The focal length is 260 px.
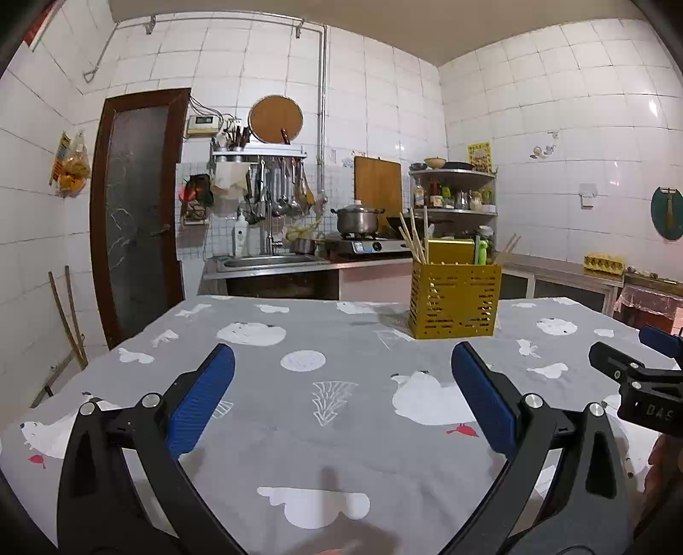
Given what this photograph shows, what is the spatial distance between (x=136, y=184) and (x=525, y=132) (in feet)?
9.172

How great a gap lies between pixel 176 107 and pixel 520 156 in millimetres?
2512

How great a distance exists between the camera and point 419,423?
0.724 feet

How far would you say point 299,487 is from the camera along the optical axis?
0.484 ft

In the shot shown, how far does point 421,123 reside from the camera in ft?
6.832

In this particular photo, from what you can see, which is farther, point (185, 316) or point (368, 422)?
point (185, 316)

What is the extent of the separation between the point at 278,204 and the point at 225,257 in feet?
1.478

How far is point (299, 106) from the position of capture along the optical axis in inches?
60.91

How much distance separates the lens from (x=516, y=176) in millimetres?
1674

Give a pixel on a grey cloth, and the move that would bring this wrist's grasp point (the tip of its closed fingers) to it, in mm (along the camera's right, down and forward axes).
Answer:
[325, 427], offset (-16, 114, 90)

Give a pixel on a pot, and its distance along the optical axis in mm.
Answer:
(359,220), 1478 mm

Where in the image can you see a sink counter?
(273, 263)

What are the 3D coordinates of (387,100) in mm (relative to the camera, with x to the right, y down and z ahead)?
(395, -1463, 1888)

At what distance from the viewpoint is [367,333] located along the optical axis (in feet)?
1.463

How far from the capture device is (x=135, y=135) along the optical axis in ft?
3.648

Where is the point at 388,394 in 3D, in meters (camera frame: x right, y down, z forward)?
(0.054, 0.139, 0.275)

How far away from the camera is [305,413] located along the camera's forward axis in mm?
242

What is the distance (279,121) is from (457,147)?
65.66 inches

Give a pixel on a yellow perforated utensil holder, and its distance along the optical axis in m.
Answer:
[455,301], 0.412 m

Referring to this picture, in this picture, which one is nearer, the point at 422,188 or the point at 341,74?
the point at 341,74

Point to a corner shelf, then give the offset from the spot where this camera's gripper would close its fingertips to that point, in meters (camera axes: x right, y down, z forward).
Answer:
[455,188], offset (0.987, -0.759, 1.934)

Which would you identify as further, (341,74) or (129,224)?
(341,74)
